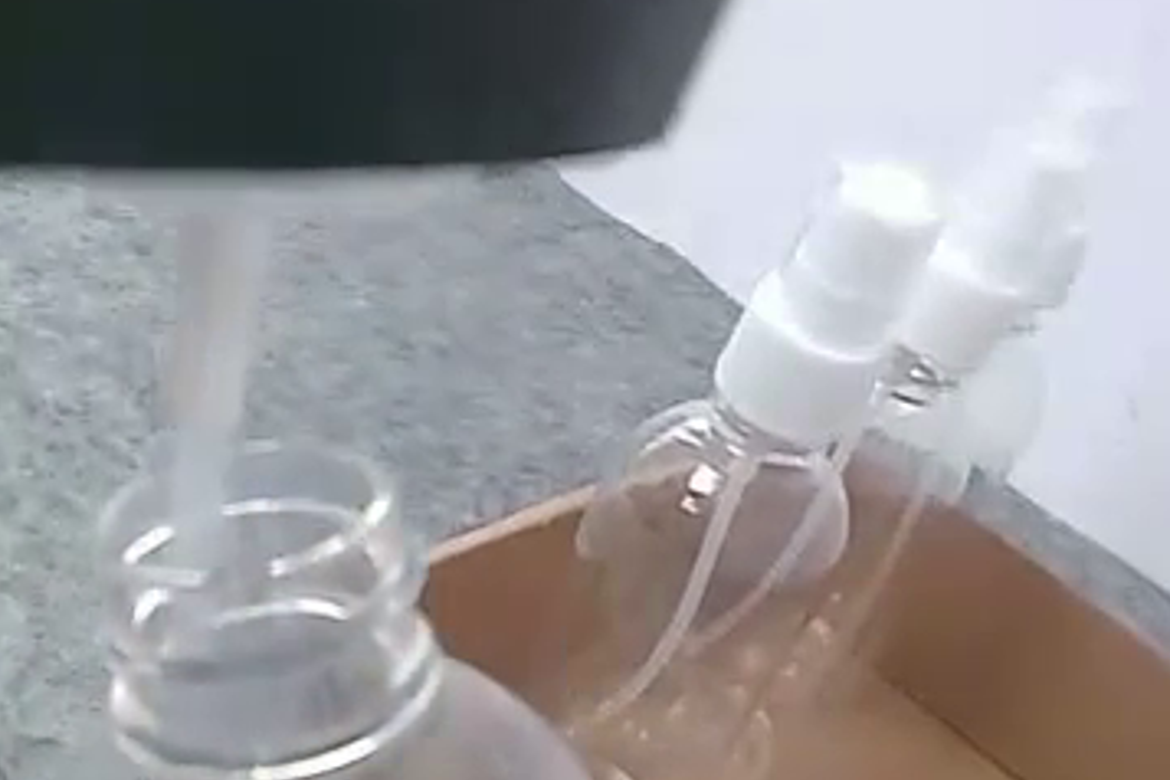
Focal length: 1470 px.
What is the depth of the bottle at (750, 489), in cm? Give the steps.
Actual size ~ 4.2 cm
Edge pixels: (629, 445), (845, 523)
Size in pixels = sqrt((845 - 629)**2 + (523 - 445)**2) = 230 px
Distance from the camera = focal length * actual size / size in pixels = 1470 * 4.2 / 230 = 26.8 cm
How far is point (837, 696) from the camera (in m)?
0.387
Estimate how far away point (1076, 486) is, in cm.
49.4
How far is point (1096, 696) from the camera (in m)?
0.354
